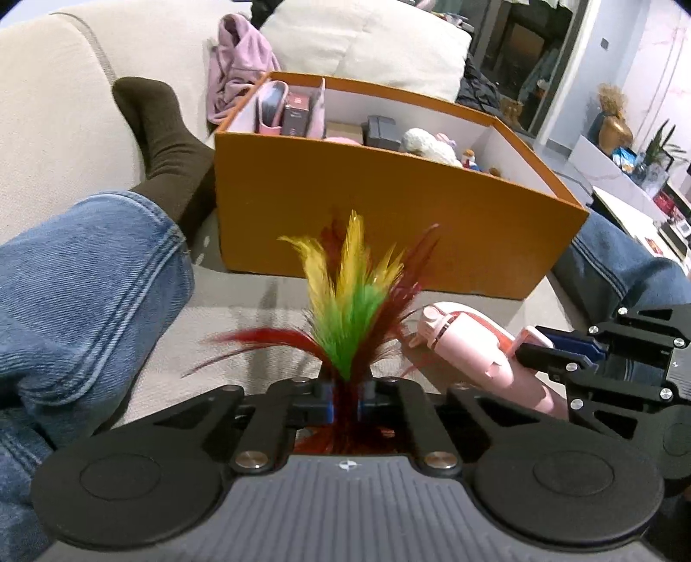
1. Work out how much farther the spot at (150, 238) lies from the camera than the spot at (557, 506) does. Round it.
5 in
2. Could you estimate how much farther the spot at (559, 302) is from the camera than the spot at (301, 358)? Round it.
4 in
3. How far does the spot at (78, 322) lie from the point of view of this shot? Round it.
4 in
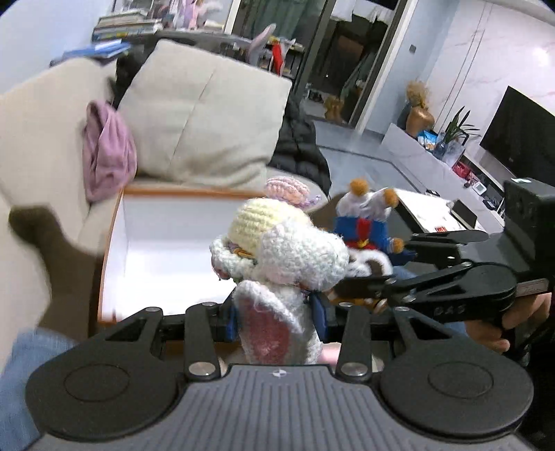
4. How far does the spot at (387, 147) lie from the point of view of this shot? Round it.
100 in
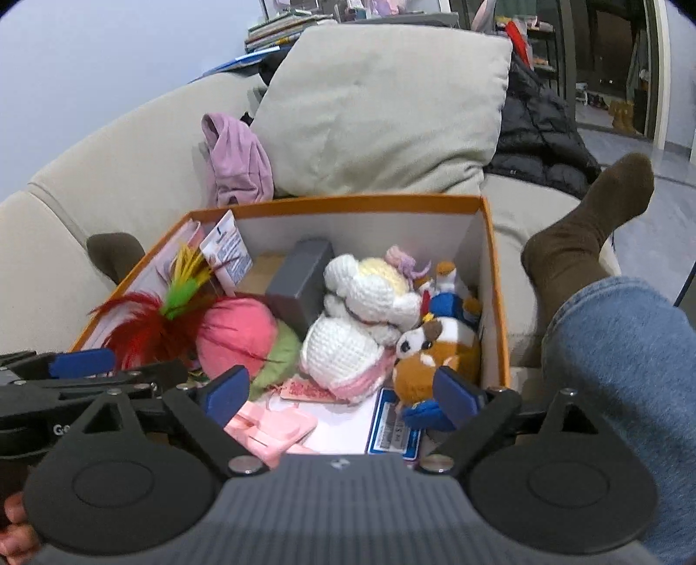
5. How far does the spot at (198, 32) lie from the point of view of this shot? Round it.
28 in
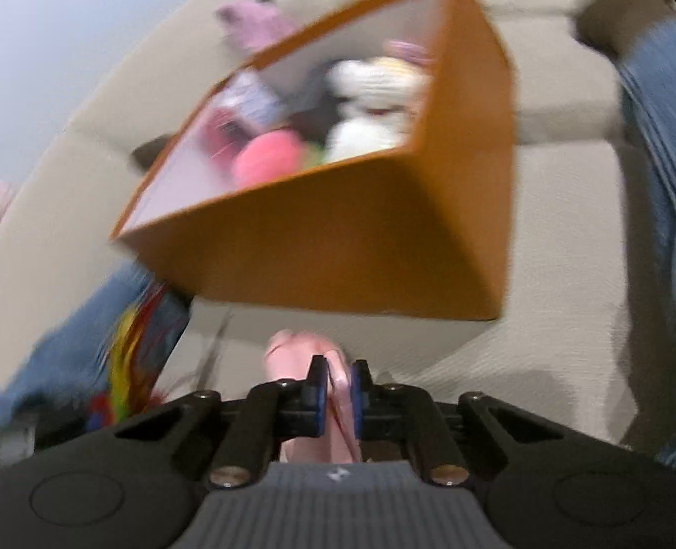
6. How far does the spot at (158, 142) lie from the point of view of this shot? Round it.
18 in
